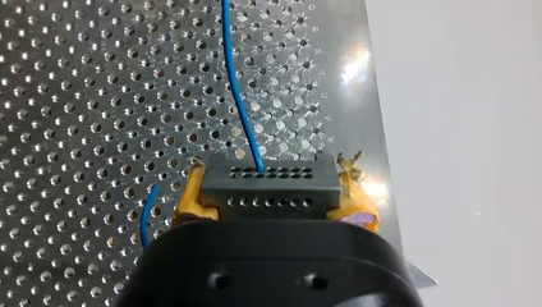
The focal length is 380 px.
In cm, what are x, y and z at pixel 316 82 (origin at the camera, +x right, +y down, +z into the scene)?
(4.3, -6.9, 34.8)

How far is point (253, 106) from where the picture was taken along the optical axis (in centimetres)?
34.6

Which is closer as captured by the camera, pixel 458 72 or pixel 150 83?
pixel 150 83

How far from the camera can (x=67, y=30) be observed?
336 mm

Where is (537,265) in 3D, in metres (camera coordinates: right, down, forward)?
(0.261, 0.104, 0.373)

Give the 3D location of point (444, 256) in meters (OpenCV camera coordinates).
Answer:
(0.167, 0.094, 0.367)

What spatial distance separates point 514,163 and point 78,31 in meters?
0.423

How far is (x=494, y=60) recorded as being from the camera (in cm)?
37.0

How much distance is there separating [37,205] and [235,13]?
9.54 inches

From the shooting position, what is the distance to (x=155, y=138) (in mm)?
338

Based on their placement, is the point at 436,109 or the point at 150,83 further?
the point at 436,109

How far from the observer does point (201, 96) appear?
0.341 m

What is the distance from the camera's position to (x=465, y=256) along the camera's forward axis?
1.209ft

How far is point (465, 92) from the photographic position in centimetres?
36.8

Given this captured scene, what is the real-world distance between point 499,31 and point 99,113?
381mm

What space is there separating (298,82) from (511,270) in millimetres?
275

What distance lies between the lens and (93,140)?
33.6 centimetres

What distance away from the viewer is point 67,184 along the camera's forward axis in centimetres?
33.4

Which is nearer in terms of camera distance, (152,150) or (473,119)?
(152,150)

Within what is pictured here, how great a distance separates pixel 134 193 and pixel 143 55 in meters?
0.122

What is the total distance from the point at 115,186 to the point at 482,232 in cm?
34.5
